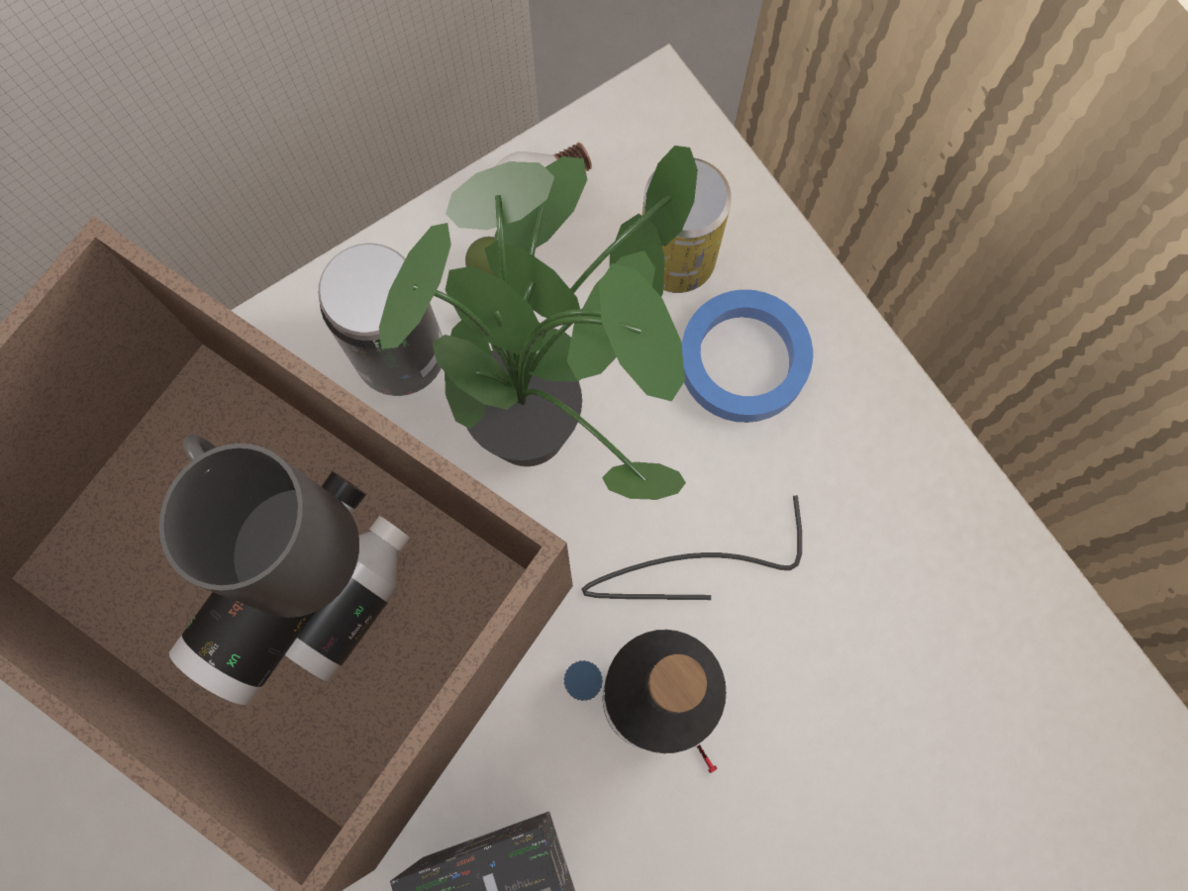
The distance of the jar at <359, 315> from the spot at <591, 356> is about 23.9 cm.
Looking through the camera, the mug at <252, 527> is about 81.1 cm away.
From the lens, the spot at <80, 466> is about 92.2 cm away.
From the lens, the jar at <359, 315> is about 82.8 cm away.
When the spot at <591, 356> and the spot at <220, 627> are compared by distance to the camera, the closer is the spot at <591, 356>.
